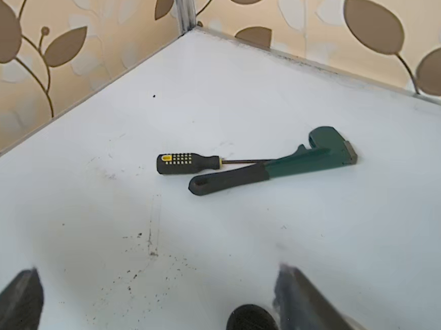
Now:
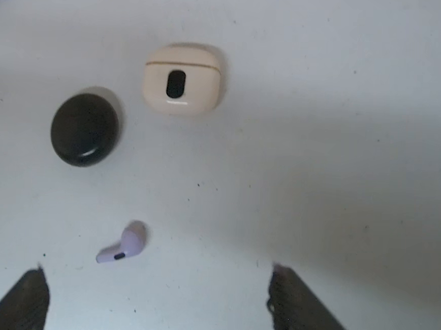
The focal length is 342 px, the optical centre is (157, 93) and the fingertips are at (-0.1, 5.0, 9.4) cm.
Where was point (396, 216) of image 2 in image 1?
out of view
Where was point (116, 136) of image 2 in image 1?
out of view
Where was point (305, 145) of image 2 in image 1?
out of view
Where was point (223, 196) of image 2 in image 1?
out of view
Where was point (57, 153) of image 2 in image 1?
out of view
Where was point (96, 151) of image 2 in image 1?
out of view
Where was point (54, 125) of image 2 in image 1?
[232, 316]
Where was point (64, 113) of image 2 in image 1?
[244, 313]
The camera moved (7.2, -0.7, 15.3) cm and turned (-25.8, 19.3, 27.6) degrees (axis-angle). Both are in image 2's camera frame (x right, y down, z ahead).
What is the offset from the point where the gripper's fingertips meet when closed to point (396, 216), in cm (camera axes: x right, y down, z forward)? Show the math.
In image 1: out of view, so can't triangulate
Depth ~ 19.5 cm
Right of the camera ~ 13.6 cm
Down from the camera ~ 6.6 cm
Offset = (right, down, depth) - fingertips = (13.6, 6.6, 19.5) - (-0.1, 5.0, 9.4) = (13.7, 1.6, 10.1) cm
Between the fingers? no
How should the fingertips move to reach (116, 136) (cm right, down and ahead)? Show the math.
In image 1: out of view, so can't triangulate
Depth ~ 23.8 cm
Right of the camera ~ -2.9 cm
Down from the camera ~ 2.8 cm
Offset = (right, down, depth) - fingertips = (-2.9, 2.8, 23.8) - (-0.1, 5.0, 9.4) = (-2.8, -2.2, 14.4) cm
Between the fingers? no
